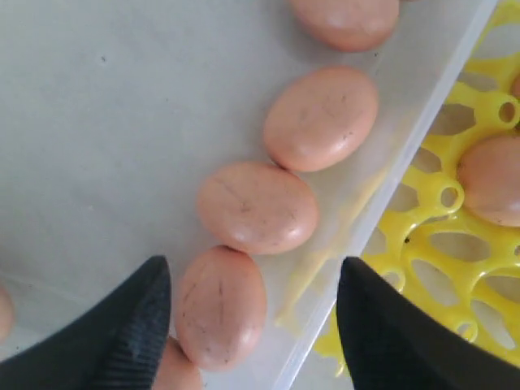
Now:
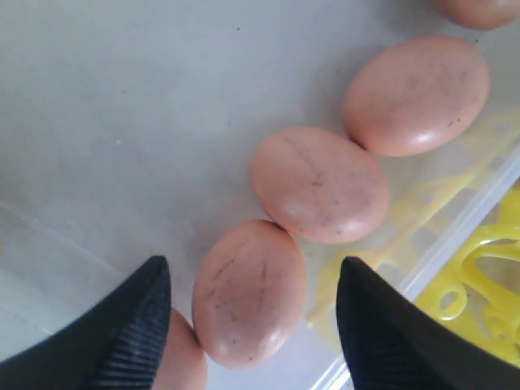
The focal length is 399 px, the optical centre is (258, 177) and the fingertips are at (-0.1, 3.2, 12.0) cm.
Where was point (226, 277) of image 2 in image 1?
[192, 299]
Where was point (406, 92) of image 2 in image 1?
[300, 122]
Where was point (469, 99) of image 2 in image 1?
[354, 115]
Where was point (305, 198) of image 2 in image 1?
[238, 223]
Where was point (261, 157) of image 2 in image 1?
[201, 197]
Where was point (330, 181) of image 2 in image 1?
[255, 206]
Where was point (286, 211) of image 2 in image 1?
[229, 236]
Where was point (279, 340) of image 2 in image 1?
[251, 342]
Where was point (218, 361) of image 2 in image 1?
[201, 367]
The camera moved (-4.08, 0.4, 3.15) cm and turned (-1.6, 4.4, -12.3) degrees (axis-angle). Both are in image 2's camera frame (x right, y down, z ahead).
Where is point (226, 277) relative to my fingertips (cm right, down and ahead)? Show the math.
Match in image 1: (192, 299)
Lens distortion: small
With the camera's turn undone = (192, 299) rotated by (1.6, -4.4, 12.3) degrees = (137, 269)
Shift in x = 137 − 226 = -89 px
Pixels from centre = 137 − 258 = -121 px
Depth = (focal length × move right − pixels from centre × move ahead) / shift = (399 × (-4.08) − (-121) × 3.15) / (-89) = (-1627.92 − (-381.15)) / (-89) = -1246.77 / (-89) = 14.0 cm
Right of the camera = (x − centre x) × depth / focal length = (226 − 258) × 14.0 / 399 = -1.1 cm
Down from the camera = (y − centre y) × depth / focal length = (277 − 177) × 14.0 / 399 = 3.5 cm
From the fingertips = (right, down, depth) − fingertips = (-1.1, 3.5, 14.0) − (-0.1, 3.2, 12.0) = (-1.0, 0.3, 2.0) cm
Would closing now pinch that exact spot? no
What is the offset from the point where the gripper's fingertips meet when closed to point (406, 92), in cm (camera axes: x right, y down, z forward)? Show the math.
Match in image 1: (300, 122)
Lens distortion: small
With the camera's turn undone = (300, 122) rotated by (1.6, -4.4, 12.3) degrees = (281, 118)
Shift in x = 281 − 406 = -125 px
Pixels from centre = 281 − 258 = 23 px
Depth = (focal length × move right − pixels from centre × move ahead) / shift = (399 × (-4.08) − 23 × 3.15) / (-125) = (-1627.92 − 72.45) / (-125) = -1700.37 / (-125) = 13.6 cm
Right of the camera = (x − centre x) × depth / focal length = (406 − 258) × 13.6 / 399 = 5.0 cm
Down from the camera = (y − centre y) × depth / focal length = (92 − 177) × 13.6 / 399 = -2.9 cm
From the fingertips = (right, down, depth) − fingertips = (5.0, -2.9, 13.6) − (-0.1, 3.2, 12.0) = (5.1, -6.1, 1.6) cm
Would closing now pinch that exact spot? no
